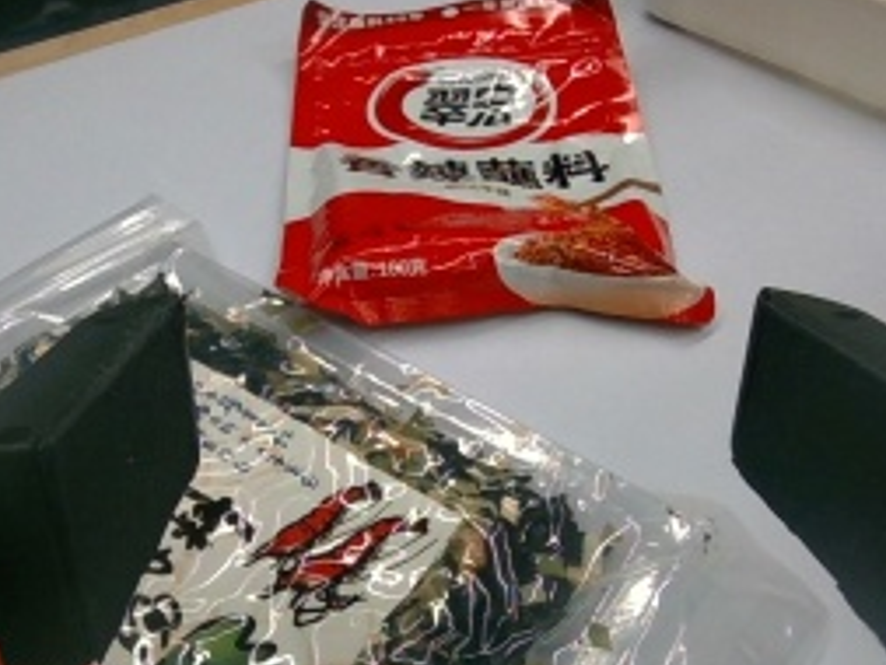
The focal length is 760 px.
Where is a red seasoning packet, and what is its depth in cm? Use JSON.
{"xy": [474, 190], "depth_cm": 30.1}
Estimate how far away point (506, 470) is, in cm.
21.0
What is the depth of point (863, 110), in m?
0.370
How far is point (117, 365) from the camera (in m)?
0.085
